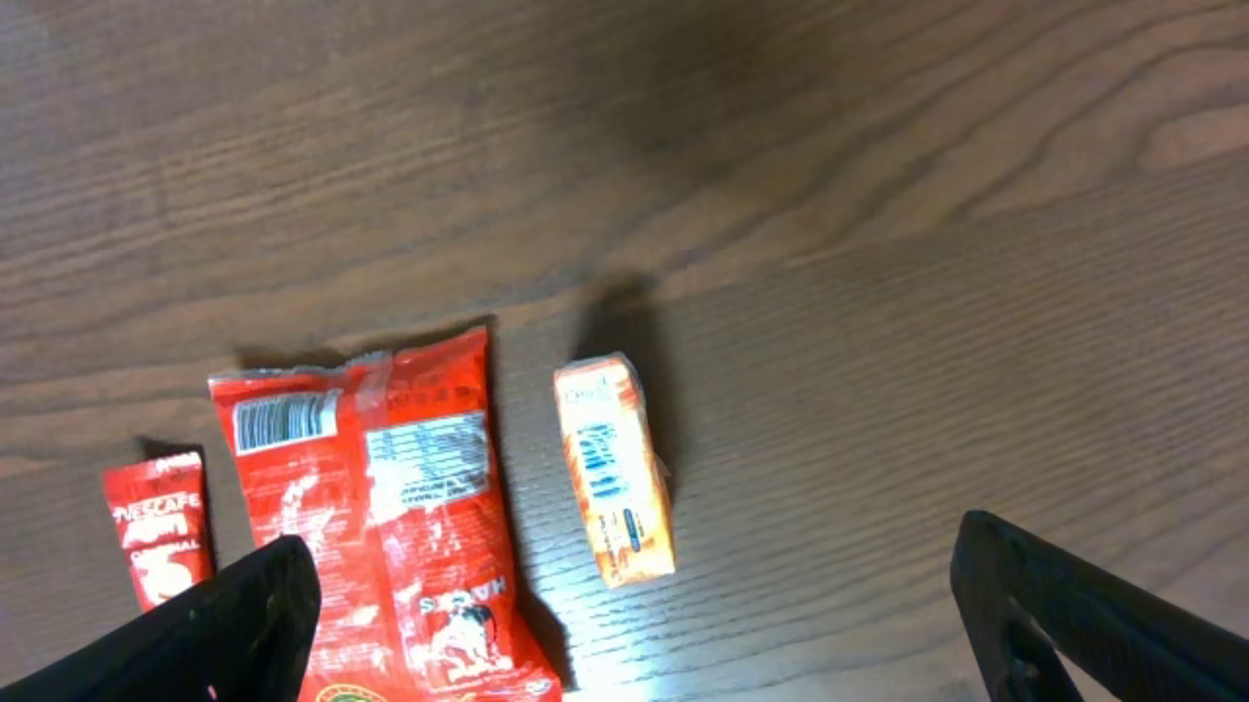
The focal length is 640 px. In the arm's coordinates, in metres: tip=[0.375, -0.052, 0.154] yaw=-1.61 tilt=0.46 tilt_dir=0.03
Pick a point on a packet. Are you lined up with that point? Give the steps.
Packet: at (609, 455)
Spot straight below the gripper: (632, 465)
Offset right in the image ≈ -0.007 m
Offset up in the image ≈ 0.004 m
Image right, in the arm's axes = (cos(yaw), sin(yaw)) = (cos(-1.61), sin(-1.61)) = (-0.039, -0.999)
Image up, in the arm's axes = (-sin(yaw), cos(yaw)) = (0.999, -0.039)
Move = offset right × image right + offset up × image up = -0.007 × (-0.039, -0.999) + 0.004 × (0.999, -0.039) = (0.004, 0.007) m
Goal = tip + move = (0.375, -0.052) + (0.004, 0.007) = (0.379, -0.045) m
Length of the move = √(0.004² + 0.007²) = 0.008 m
Lined up (within 0.02 m)? 0.008 < 0.02, so yes
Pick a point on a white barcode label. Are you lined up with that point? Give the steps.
White barcode label: at (280, 420)
Spot straight below the gripper: (632, 465)
Offset right in the image ≈ -0.132 m
Offset up in the image ≈ 0.012 m
Image right, in the arm's axes = (cos(yaw), sin(yaw)) = (cos(-1.61), sin(-1.61)) = (-0.039, -0.999)
Image up, in the arm's axes = (-sin(yaw), cos(yaw)) = (0.999, -0.039)
Move = offset right × image right + offset up × image up = -0.132 × (-0.039, -0.999) + 0.012 × (0.999, -0.039) = (0.017, 0.131) m
Goal = tip + move = (0.375, -0.052) + (0.017, 0.131) = (0.392, 0.079) m
Length of the move = √(0.017² + 0.131²) = 0.132 m
Lined up (within 0.02 m)? 0.132 ≥ 0.02, so no
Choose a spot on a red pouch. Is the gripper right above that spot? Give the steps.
Red pouch: at (153, 488)
Spot straight below the gripper: (632, 465)
Offset right in the image ≈ -0.198 m
Offset up in the image ≈ -0.020 m
Image right, in the arm's axes = (cos(yaw), sin(yaw)) = (cos(-1.61), sin(-1.61)) = (-0.039, -0.999)
Image up, in the arm's axes = (-sin(yaw), cos(yaw)) = (0.999, -0.039)
Move = offset right × image right + offset up × image up = -0.198 × (-0.039, -0.999) + (-0.020) × (0.999, -0.039) = (-0.012, 0.199) m
Goal = tip + move = (0.375, -0.052) + (-0.012, 0.199) = (0.363, 0.147) m
Length of the move = √((-0.012)² + 0.199²) = 0.199 m
Lined up (within 0.02 m)? 0.199 ≥ 0.02, so no
